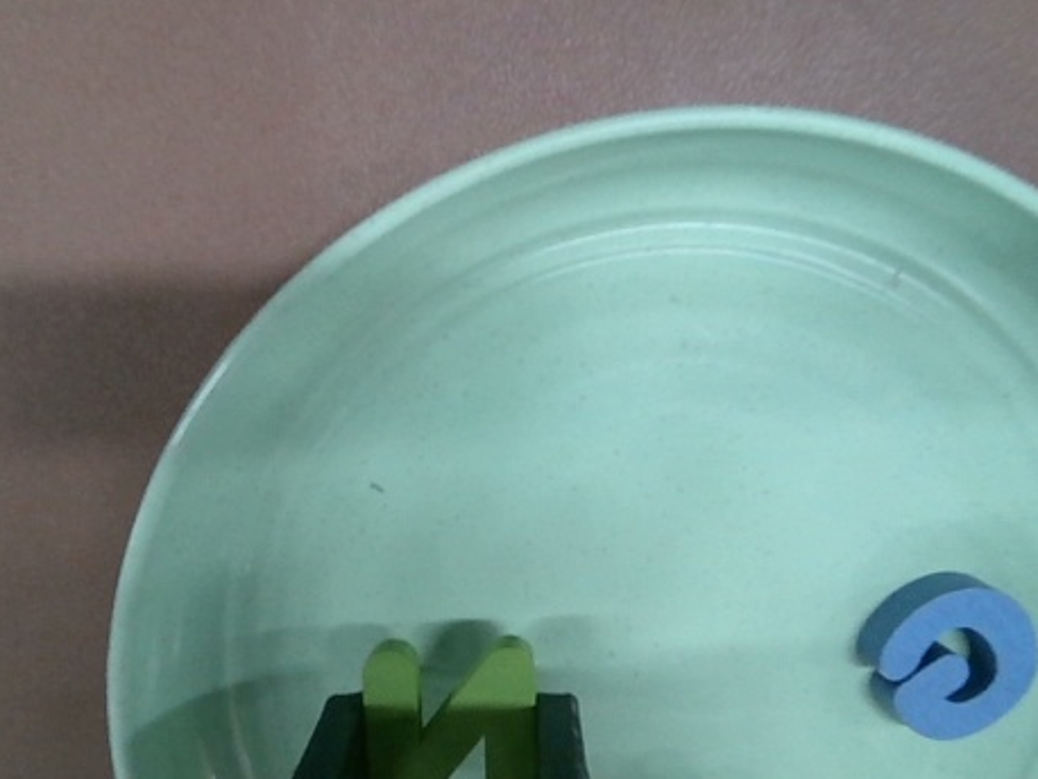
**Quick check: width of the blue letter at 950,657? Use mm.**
28mm

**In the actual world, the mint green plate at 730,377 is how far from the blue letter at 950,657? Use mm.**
68mm

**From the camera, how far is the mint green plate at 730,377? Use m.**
0.157m

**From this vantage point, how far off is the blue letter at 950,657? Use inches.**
6.4in

